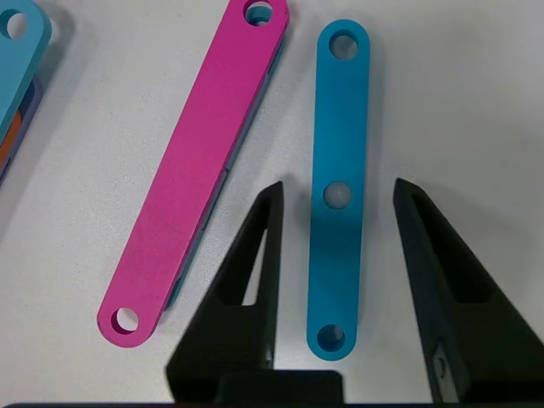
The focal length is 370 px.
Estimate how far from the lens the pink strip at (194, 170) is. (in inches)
4.9 in.
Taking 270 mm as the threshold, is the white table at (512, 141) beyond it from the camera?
No.
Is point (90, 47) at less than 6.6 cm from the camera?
No.
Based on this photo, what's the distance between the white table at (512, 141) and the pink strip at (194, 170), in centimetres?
11.1 cm.
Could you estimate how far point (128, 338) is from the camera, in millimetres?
131 mm.
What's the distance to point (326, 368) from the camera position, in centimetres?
13.4 cm.
